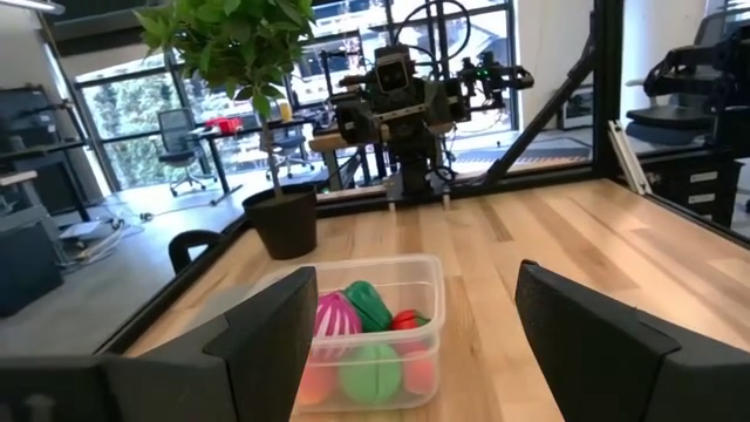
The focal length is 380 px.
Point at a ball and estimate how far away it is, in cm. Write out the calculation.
Pixel: (370, 368)
Edge pixels: (339, 375), (401, 375)
Span in pixels = 401 - 339 = 62 px
True span ≈ 4.6 cm
Distance from the camera = focal length * true span / span in pixels = 380 * 4.6 / 62 = 28.2 cm
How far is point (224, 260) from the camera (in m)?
0.66
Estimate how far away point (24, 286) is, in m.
2.75
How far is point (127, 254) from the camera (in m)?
3.35
